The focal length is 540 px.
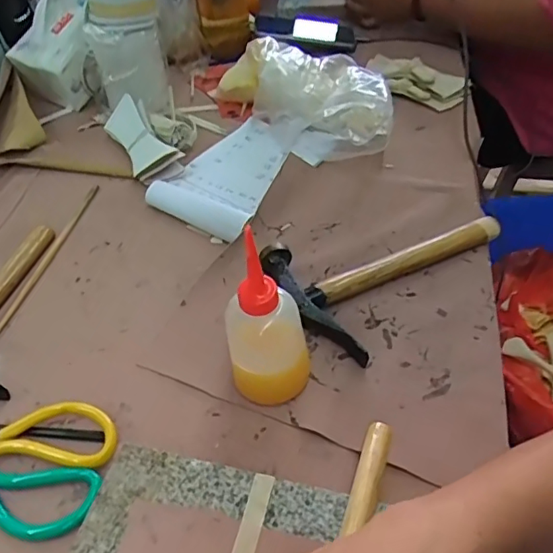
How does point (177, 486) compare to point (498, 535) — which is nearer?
point (498, 535)

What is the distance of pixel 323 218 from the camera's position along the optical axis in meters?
0.60

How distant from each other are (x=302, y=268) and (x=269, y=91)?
10.58 inches

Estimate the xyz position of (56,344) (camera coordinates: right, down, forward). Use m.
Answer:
(-0.211, 0.065, 0.517)

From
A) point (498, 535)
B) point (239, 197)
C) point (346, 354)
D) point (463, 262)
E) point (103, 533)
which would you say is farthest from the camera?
point (239, 197)

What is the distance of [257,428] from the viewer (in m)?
0.44

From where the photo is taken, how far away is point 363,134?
25.88 inches

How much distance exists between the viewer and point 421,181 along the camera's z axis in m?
0.63

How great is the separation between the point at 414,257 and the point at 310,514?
266mm

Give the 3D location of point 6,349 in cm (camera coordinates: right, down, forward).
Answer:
(-25.7, 7.0, 51.3)

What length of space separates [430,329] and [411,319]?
0.062ft

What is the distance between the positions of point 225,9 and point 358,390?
64.5cm

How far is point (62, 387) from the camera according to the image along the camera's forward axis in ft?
1.58

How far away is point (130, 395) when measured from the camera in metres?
0.47

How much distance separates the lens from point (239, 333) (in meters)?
0.42

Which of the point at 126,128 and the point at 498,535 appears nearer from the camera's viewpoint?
the point at 498,535

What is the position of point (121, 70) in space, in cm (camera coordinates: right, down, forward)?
(-20.5, -27.2, 71.2)

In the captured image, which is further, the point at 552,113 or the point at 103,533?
the point at 552,113

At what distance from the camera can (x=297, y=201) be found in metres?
0.61

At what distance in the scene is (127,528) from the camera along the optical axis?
1.216 feet

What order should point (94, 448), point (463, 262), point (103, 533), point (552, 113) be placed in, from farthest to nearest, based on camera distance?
point (552, 113), point (463, 262), point (94, 448), point (103, 533)

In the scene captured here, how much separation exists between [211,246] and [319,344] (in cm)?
17.5

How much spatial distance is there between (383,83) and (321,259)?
0.825 ft
